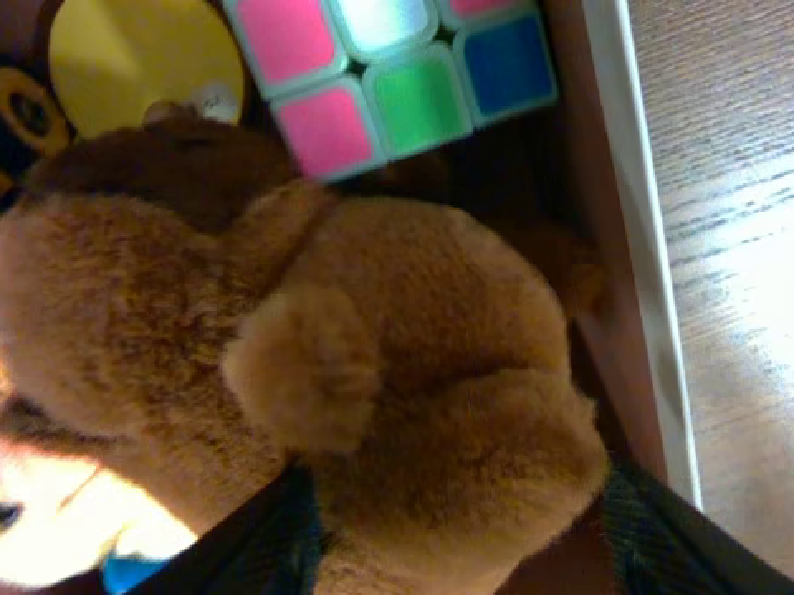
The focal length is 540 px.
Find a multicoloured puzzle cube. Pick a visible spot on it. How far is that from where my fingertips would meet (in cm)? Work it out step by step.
Where the fingertips would meet: pixel (462, 488), depth: about 9.5 cm
Multicoloured puzzle cube: pixel (387, 75), depth: about 10.5 cm
Ahead = object depth - fingertip depth = 10.5 - 9.5 = 1.0 cm
Right of the fingertips: about -1.5 cm
Down from the fingertips: about -7.7 cm
Straight-line distance = sqrt(ahead^2 + right^2 + down^2) = sqrt(1.0^2 + (-1.5)^2 + (-7.7)^2) = 7.9 cm
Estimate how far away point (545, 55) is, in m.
0.104
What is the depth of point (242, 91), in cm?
14.7
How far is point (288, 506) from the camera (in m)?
0.081
